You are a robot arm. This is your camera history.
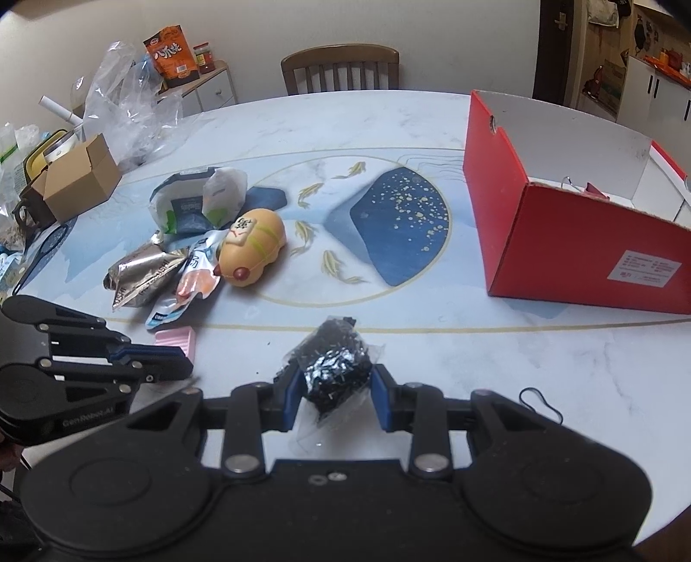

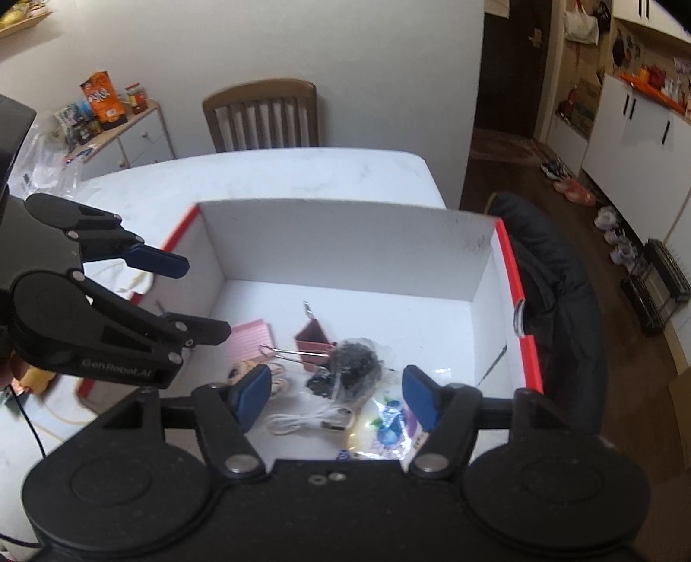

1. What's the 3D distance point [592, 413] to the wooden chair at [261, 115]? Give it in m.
Approximately 1.321 m.
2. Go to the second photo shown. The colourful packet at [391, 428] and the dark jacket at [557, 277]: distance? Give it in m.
Best guess: 0.252 m.
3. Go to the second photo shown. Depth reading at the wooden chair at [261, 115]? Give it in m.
1.101 m or so.
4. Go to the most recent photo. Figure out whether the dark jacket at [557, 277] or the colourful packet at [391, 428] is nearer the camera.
That would be the colourful packet.
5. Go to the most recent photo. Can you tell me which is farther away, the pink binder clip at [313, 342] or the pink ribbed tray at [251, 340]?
The pink ribbed tray, it's more distant.
